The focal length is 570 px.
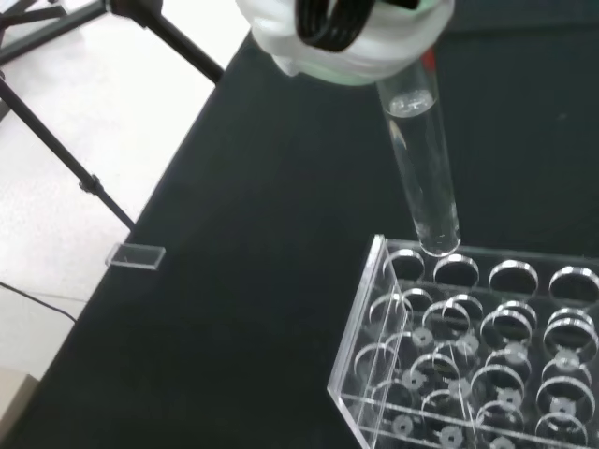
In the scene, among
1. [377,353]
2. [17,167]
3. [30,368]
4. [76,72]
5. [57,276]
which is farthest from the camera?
[76,72]

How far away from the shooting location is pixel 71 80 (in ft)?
7.369

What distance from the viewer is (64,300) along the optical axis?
151.9cm

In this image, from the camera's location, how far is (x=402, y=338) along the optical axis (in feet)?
1.047

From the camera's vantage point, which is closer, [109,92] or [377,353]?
[377,353]

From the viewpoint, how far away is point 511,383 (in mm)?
287

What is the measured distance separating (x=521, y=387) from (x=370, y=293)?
91 millimetres

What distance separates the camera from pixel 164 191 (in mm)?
464

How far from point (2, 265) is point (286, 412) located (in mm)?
1616

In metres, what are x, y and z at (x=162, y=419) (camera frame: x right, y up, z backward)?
(-0.082, -0.114, -0.337)

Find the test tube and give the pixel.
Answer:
[422,167]

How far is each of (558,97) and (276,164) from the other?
207mm

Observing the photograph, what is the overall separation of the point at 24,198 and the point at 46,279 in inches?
15.77

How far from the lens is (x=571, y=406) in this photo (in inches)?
10.61

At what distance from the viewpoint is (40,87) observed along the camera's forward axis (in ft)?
7.509

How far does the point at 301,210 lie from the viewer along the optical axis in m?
0.407

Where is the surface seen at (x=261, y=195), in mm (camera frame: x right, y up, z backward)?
(-31, 23, -429)

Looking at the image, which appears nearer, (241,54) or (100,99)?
(241,54)
